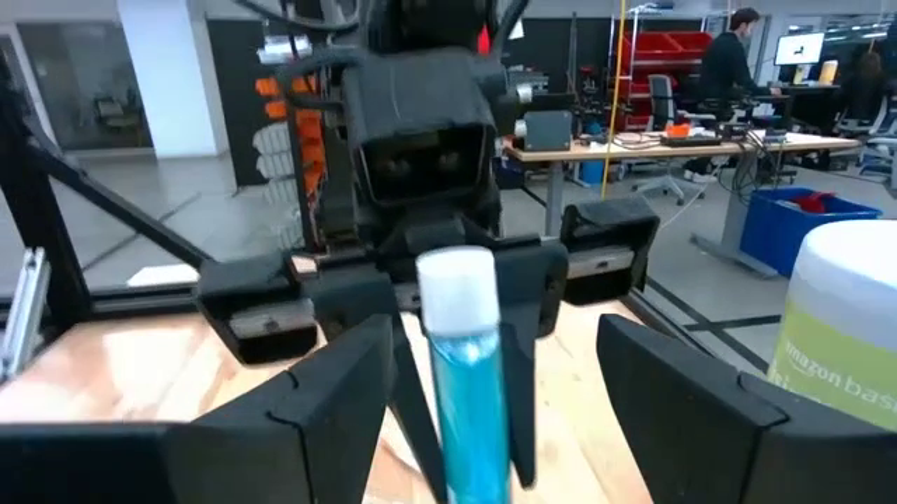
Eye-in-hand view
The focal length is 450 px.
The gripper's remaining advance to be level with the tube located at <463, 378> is 0.5 in.
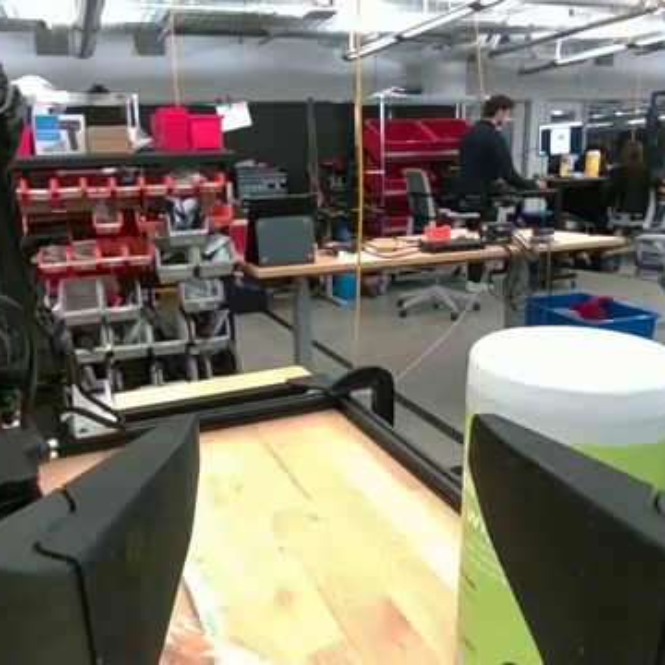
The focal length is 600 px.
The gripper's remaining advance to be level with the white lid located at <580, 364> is 7.0 in.
